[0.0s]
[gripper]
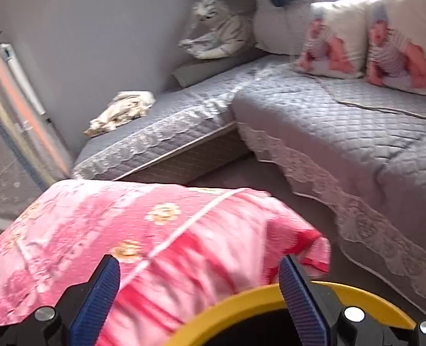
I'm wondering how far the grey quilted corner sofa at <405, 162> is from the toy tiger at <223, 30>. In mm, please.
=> Around 1848 millimetres.
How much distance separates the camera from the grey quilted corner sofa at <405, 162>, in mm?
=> Maybe 470 millimetres.
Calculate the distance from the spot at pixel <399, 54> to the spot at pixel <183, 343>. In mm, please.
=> ~980 millimetres
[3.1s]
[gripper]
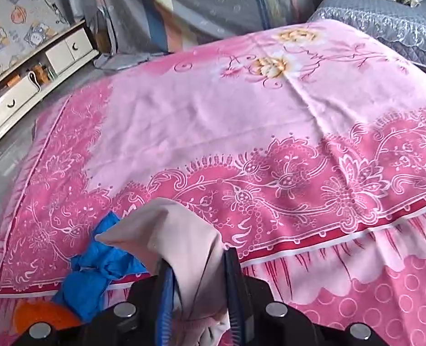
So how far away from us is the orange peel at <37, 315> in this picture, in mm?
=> That's 167 millimetres.
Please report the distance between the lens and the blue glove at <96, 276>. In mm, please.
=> Looks like 214 millimetres.
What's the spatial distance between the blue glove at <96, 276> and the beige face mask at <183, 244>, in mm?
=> I'd say 145 millimetres.
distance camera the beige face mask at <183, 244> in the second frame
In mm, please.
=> 115 millimetres or so.
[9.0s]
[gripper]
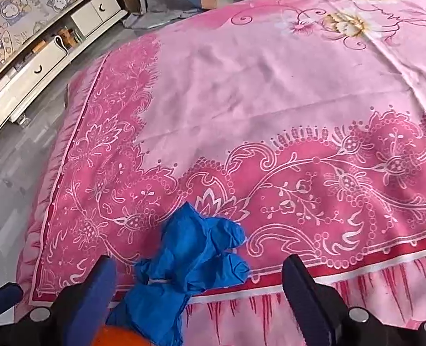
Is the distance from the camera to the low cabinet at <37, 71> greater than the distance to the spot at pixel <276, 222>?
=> yes
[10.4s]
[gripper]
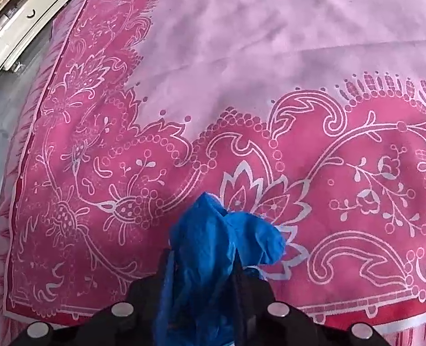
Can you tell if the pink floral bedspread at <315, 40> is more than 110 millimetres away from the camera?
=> yes
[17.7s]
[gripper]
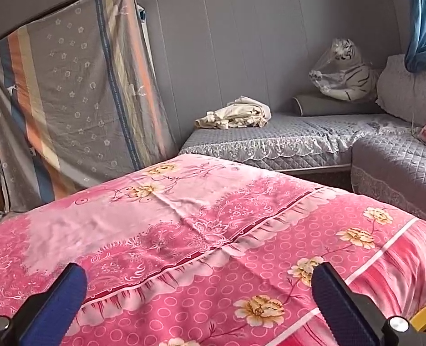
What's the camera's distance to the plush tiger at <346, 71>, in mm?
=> 1911 millimetres or so.
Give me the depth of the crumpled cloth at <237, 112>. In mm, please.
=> Its depth is about 1844 millimetres.
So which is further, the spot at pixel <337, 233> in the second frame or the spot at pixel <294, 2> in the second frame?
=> The spot at pixel <294, 2> in the second frame is the more distant one.
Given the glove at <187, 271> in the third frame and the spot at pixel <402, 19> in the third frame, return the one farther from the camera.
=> It would be the spot at pixel <402, 19> in the third frame.
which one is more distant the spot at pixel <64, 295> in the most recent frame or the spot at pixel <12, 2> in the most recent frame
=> The spot at pixel <12, 2> in the most recent frame is the farther one.
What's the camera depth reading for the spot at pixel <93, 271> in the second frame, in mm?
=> 217 millimetres.
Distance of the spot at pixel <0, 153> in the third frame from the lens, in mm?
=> Maybe 1762 millimetres.
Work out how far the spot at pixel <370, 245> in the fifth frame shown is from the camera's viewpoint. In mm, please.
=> I'd estimate 307 millimetres.
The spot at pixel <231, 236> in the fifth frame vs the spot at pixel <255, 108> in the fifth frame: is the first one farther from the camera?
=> no
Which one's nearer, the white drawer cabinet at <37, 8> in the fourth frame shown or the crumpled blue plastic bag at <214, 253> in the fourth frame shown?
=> Looks like the crumpled blue plastic bag.
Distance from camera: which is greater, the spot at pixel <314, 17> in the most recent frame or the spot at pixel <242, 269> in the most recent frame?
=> The spot at pixel <314, 17> in the most recent frame, I'd say.
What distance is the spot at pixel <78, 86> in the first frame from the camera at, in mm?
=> Looks like 2030 millimetres.
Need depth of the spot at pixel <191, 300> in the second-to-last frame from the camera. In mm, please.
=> 103 millimetres from the camera.
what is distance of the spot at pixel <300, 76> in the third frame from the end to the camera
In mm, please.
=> It's roughly 284 millimetres from the lens.
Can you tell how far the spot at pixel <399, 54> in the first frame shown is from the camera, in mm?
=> Estimated at 713 millimetres.
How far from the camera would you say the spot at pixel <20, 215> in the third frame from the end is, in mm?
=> Around 1235 millimetres.
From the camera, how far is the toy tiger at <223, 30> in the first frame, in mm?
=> Looks like 1947 millimetres.
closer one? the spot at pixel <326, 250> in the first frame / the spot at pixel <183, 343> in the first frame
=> The spot at pixel <183, 343> in the first frame is closer to the camera.
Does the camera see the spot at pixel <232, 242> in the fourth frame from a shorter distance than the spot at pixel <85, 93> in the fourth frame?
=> yes
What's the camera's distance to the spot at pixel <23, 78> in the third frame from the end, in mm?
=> Looks like 1778 millimetres.
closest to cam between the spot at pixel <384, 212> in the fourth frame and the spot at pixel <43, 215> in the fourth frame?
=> It's the spot at pixel <384, 212> in the fourth frame.
